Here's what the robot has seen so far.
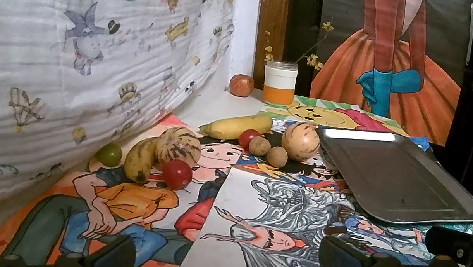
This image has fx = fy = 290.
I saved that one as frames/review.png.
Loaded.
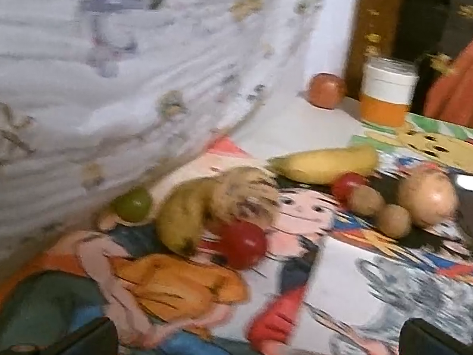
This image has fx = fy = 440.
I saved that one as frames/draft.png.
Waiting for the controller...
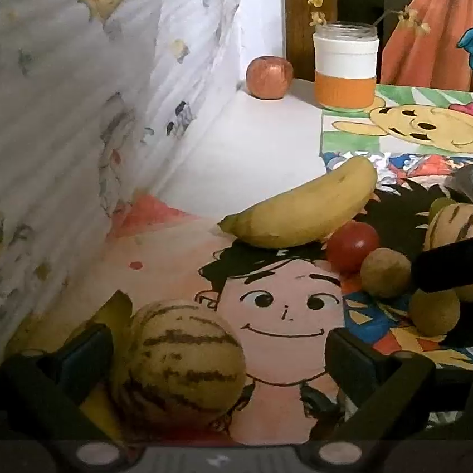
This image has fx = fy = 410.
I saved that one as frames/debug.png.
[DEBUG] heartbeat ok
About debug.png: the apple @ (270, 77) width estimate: 6.3 centimetres
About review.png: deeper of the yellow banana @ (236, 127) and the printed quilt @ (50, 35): the yellow banana
